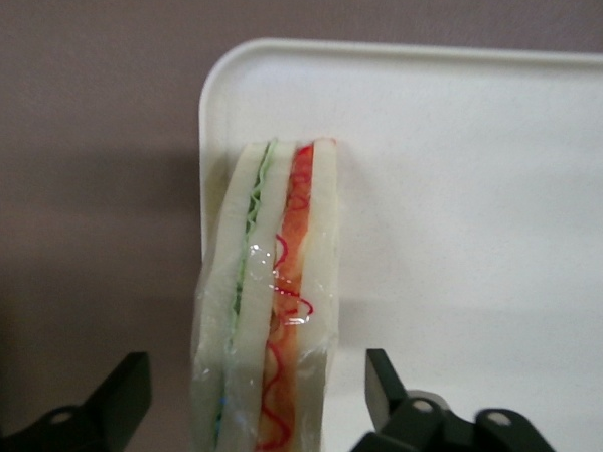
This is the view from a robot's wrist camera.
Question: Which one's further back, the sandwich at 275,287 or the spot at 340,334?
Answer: It's the spot at 340,334.

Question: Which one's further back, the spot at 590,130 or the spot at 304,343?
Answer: It's the spot at 590,130.

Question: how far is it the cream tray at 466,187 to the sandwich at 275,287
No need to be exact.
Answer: Close to 12 cm.

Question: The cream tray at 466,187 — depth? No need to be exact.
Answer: Estimated at 20 cm.

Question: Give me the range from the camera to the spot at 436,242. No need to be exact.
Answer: Estimated at 21 cm.

